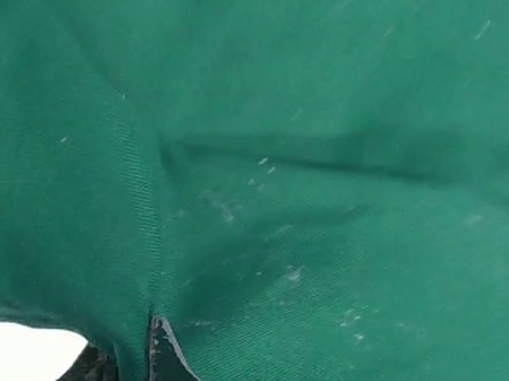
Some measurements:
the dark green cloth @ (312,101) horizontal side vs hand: right
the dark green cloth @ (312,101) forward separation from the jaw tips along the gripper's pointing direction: 9.7 cm
